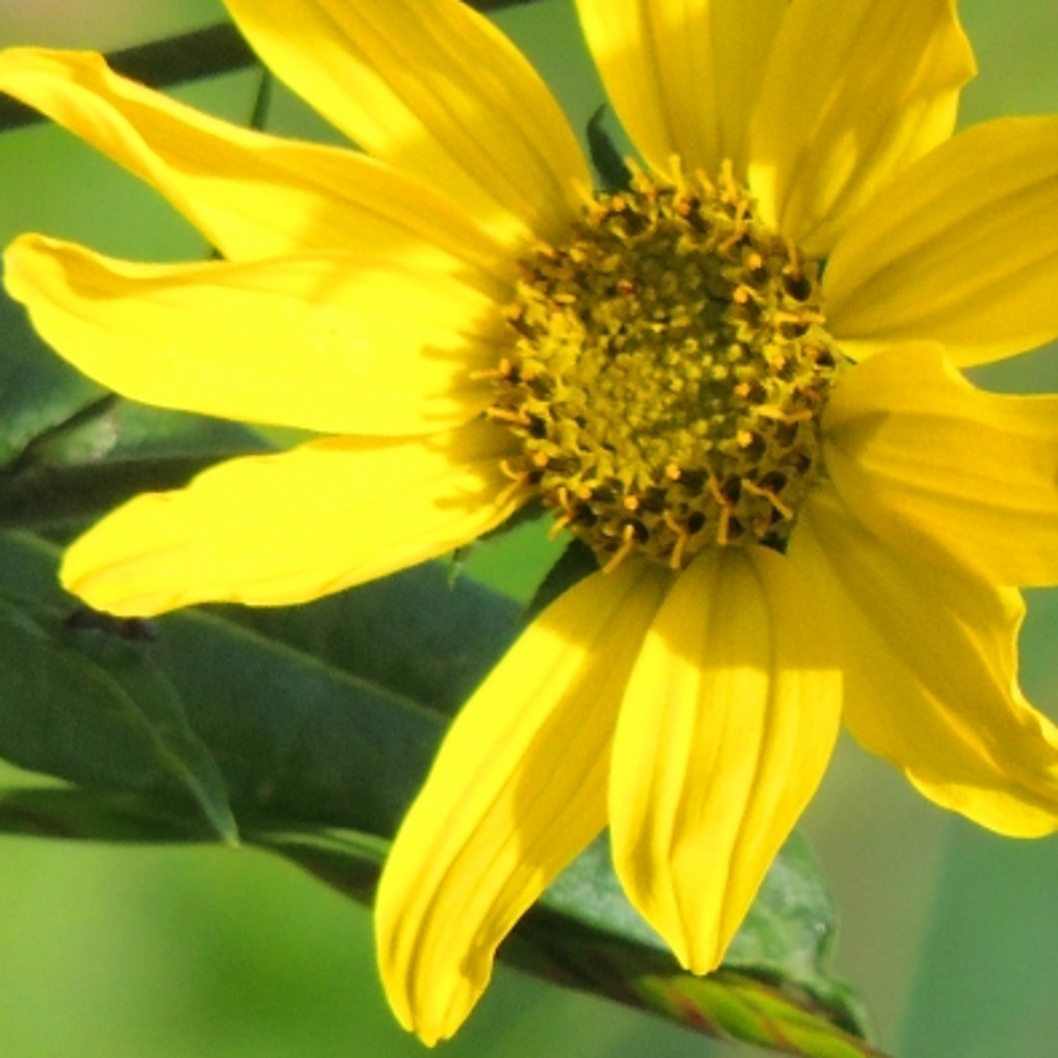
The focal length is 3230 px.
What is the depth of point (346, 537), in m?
0.12
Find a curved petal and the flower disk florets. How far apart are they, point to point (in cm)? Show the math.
Curved petal: pixel (250, 178), depth ~ 12.3 cm
Flower disk florets: pixel (668, 373), depth ~ 13.4 cm
Gap in the image plane ~ 1.7 cm
Depth gap = 13.4 - 12.3 = 1.1 cm
Straight-line distance = sqrt(gap in the image plane**2 + depth gap**2) = sqrt(1.7**2 + 1.1**2) = 2.0 cm
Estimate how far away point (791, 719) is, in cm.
12.4
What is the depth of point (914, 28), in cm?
12.0
